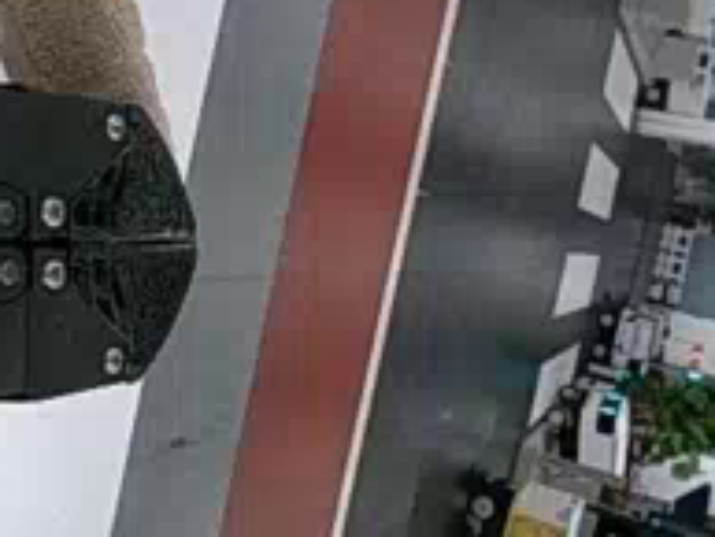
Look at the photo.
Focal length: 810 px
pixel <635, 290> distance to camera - 11.90 m
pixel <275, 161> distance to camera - 2.20 m
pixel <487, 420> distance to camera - 5.22 m
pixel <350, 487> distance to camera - 3.31 m
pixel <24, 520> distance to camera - 0.48 m
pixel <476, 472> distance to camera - 5.26 m
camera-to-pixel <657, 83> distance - 8.56 m
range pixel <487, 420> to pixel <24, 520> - 4.93 m
